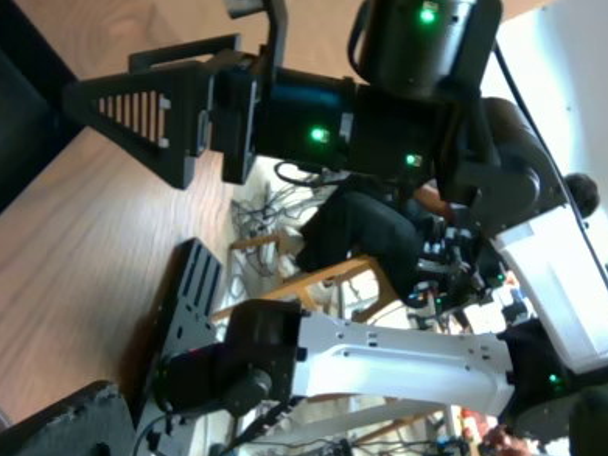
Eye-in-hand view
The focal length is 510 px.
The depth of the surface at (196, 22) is 82.9 cm.
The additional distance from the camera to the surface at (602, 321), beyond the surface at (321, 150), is 6.0 cm.
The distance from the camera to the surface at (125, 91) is 26.6 cm.
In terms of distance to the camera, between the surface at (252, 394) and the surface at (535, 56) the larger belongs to the surface at (535, 56).
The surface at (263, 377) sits 43.4 cm from the camera.
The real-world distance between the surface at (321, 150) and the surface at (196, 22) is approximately 63.1 cm.
